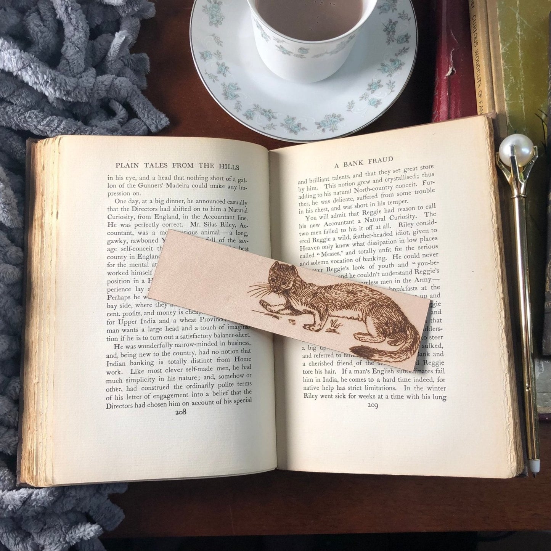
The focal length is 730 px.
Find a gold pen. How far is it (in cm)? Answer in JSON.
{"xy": [518, 178], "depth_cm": 38.7}
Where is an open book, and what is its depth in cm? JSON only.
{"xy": [247, 375], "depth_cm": 38.8}
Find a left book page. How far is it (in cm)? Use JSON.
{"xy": [126, 337], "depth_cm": 38.7}
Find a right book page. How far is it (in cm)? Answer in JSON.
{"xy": [410, 251], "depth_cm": 39.1}
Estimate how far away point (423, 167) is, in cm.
39.5
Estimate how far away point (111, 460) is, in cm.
37.9
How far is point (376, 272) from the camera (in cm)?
39.2
